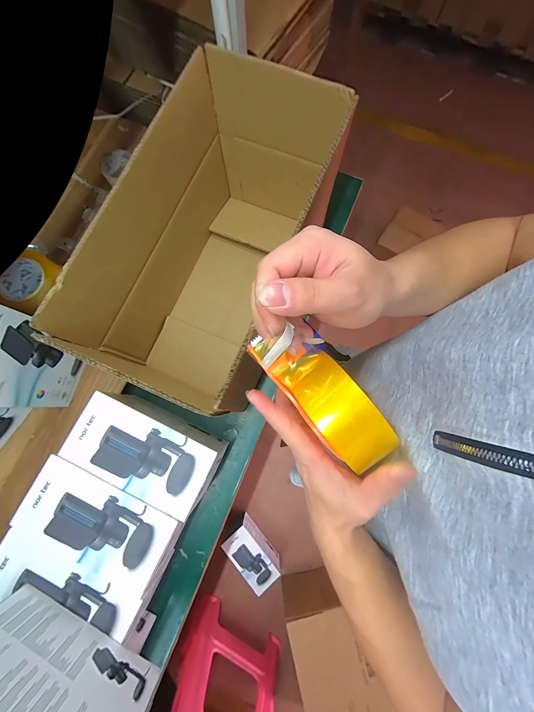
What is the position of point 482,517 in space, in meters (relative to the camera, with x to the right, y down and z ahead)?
(0.134, 0.101, 0.168)

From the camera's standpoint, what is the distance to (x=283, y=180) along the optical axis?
578mm

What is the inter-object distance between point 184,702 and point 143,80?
1.827 metres

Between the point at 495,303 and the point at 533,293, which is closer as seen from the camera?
the point at 533,293

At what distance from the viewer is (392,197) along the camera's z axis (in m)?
1.655

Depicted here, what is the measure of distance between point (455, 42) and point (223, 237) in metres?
2.316

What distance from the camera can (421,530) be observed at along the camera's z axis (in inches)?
8.32

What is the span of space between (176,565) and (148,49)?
125.0 cm

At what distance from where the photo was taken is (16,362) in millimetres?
425

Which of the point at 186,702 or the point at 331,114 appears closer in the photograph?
the point at 331,114

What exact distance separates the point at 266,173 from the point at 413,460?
0.607 meters

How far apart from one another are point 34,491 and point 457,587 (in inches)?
21.64

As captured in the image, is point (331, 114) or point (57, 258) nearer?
point (331, 114)

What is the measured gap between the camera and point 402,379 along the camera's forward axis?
27.9 centimetres

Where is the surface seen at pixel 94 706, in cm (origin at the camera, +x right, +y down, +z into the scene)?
(-19.6, 39.9, 30.8)

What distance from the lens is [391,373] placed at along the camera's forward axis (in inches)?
11.60

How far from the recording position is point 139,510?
16.49 inches

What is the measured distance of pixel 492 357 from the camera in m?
0.190

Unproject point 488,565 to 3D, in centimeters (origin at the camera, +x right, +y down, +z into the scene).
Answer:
(13.0, 12.2, 15.8)

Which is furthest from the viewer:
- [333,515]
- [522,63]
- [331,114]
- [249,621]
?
[522,63]

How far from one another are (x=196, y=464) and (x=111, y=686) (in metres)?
0.266

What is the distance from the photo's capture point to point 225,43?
1.545ft

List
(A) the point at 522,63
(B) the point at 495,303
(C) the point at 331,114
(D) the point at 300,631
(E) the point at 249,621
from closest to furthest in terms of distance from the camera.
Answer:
(B) the point at 495,303
(C) the point at 331,114
(D) the point at 300,631
(E) the point at 249,621
(A) the point at 522,63
